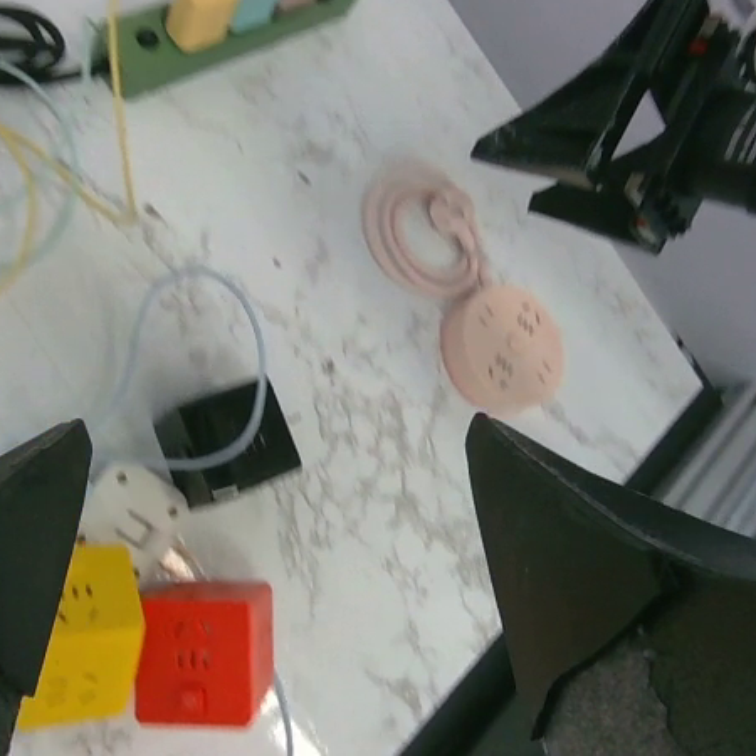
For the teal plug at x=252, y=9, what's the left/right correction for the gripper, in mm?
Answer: Left 20 millimeters
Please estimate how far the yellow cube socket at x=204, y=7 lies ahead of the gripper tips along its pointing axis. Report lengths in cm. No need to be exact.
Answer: Around 37 centimeters
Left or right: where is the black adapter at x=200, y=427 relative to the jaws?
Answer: Left
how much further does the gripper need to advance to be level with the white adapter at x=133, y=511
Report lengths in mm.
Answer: Around 90 millimeters
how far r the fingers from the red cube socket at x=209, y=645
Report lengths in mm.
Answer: Around 210 millimeters
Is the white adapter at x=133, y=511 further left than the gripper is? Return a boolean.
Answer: True
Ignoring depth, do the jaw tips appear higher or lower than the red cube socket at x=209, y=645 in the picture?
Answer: Higher
